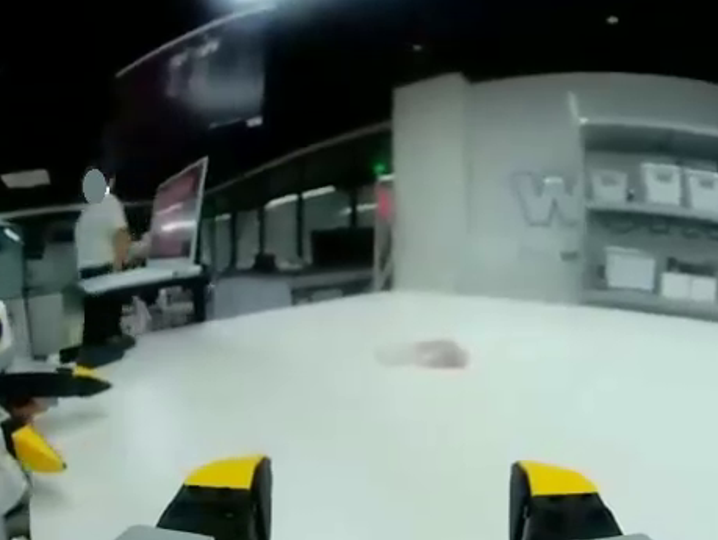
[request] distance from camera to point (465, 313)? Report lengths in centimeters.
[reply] Approximately 81.5 cm.
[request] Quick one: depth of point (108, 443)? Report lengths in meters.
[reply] 0.207 m or so.
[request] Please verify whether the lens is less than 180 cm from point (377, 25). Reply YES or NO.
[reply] NO
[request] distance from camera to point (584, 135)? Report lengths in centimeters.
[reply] Roughly 168.0 cm from the viewpoint.
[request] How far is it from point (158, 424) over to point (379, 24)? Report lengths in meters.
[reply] Somewhere around 3.045 m.
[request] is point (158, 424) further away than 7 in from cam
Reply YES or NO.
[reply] YES
